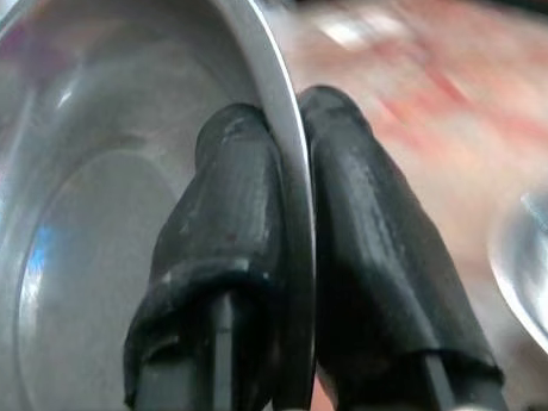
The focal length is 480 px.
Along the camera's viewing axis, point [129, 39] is 0.148 meters out.
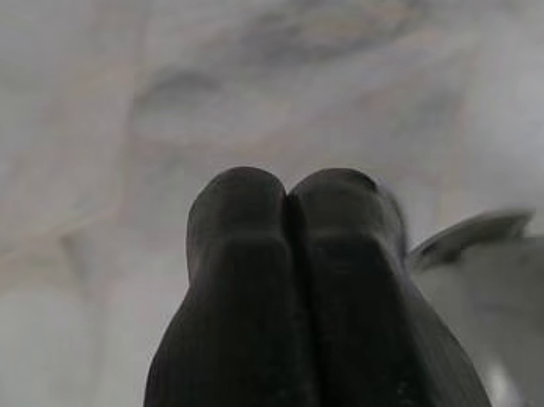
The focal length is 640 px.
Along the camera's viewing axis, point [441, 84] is 0.604 meters out.
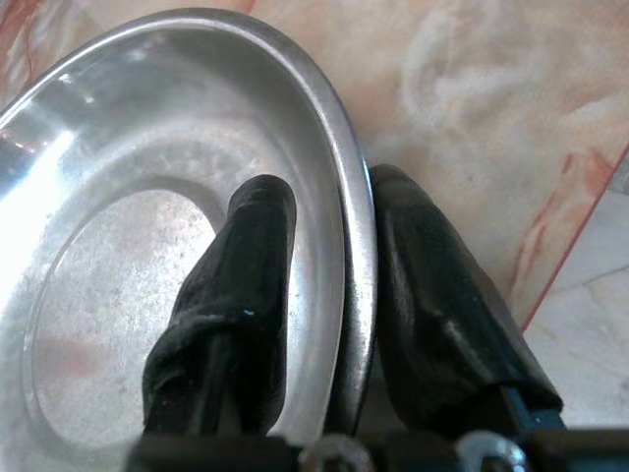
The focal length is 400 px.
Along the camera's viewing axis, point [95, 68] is 0.153 meters out.
